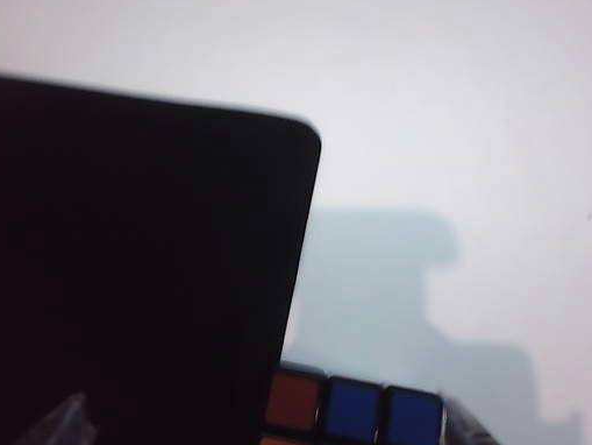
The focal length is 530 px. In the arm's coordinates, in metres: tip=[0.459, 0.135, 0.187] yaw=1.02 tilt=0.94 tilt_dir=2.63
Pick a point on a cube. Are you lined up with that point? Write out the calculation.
Cube: at (350, 421)
Going straight down, the gripper lands at: (296, 404)
Gap right in the image ~ 0.018 m
Gap up in the image ~ -0.005 m
Image right, in the arm's axes = (cos(yaw), sin(yaw)) = (cos(1.02), sin(1.02)) = (0.523, 0.852)
Image up, in the arm's axes = (-sin(yaw), cos(yaw)) = (-0.852, 0.523)
Move = gap right * image right + gap up * image up = 0.018 * (0.523, 0.852) + (-0.005) * (-0.852, 0.523) = (0.014, 0.013) m
Target = tip + move = (0.459, 0.135) + (0.014, 0.013) = (0.473, 0.148) m
Distance to move = sqrt(0.014**2 + 0.013**2) = 0.019 m
Lined up (within 0.02 m)? 0.019 < 0.02, so yes
